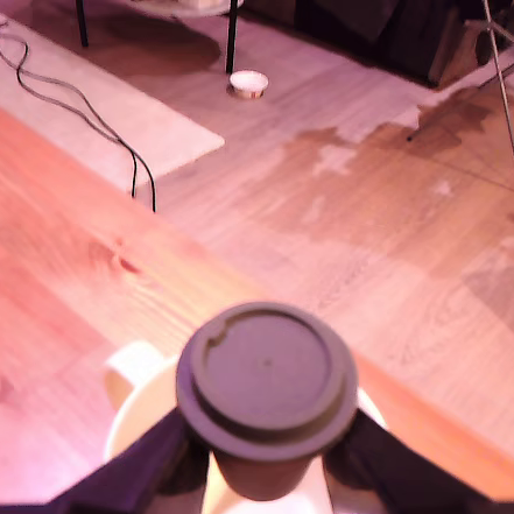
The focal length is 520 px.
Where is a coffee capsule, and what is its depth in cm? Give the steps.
Location: (267, 382)
Opposite edges: (175, 382), (358, 382)
Apparent size = 358 − 175 = 183 px
Physical size ≈ 3.5 cm
Distance from the camera = focal length × physical size ÷ apparent size = 520 × 3.5 ÷ 183 = 9.9 cm
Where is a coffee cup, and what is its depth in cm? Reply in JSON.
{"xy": [139, 402], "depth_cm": 15.7}
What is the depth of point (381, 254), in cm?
140.9
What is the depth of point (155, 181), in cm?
155.0
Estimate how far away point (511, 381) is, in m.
1.159
